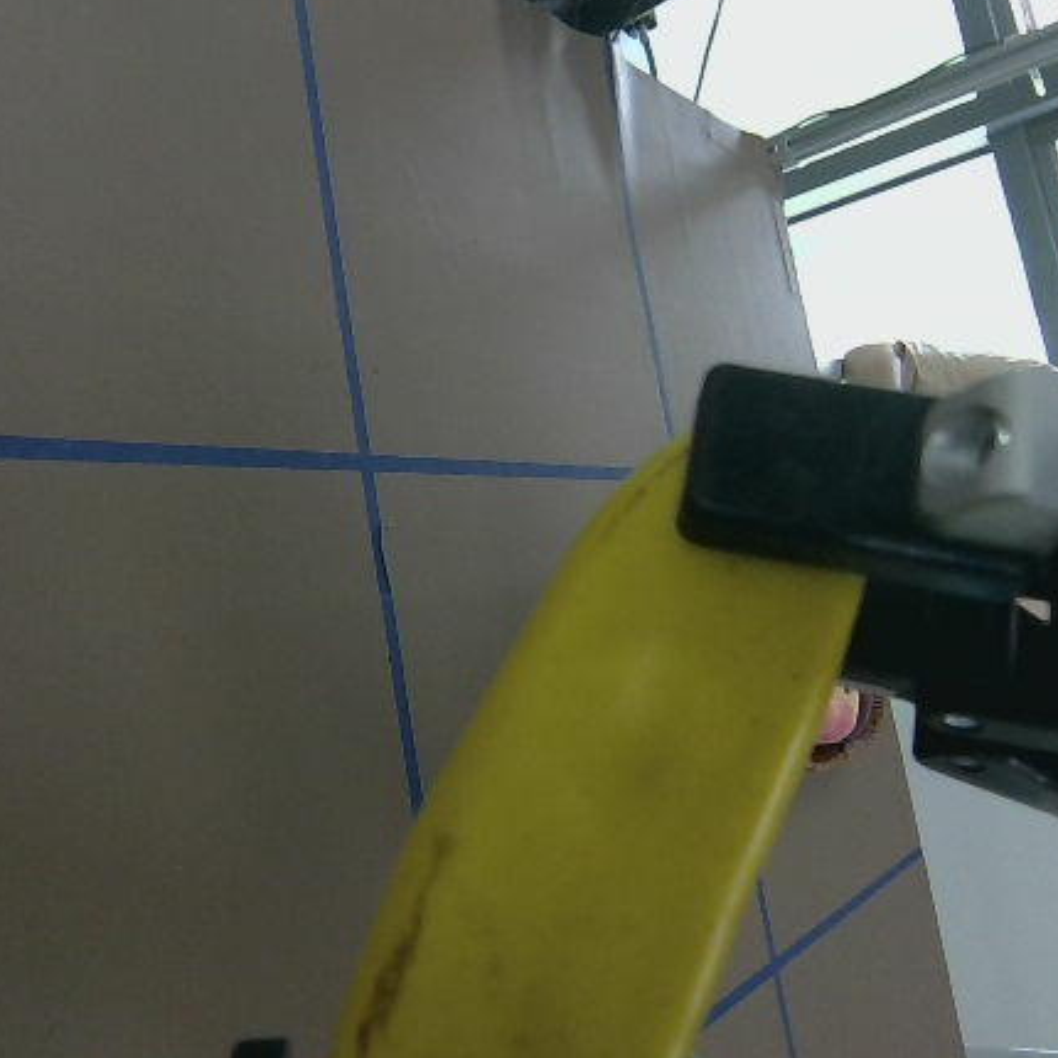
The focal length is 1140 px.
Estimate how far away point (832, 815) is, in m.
1.048
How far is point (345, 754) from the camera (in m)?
0.599
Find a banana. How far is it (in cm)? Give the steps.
Position in the image: (589, 842)
Edge pixels: (467, 735), (766, 852)
Apparent size = sqrt((766 - 467)**2 + (852 - 735)**2) = 321 px
True size ~ 3.6 cm
Depth = focal length * true size / apparent size = 1140 * 3.6 / 321 = 12.8 cm
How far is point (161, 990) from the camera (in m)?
0.485
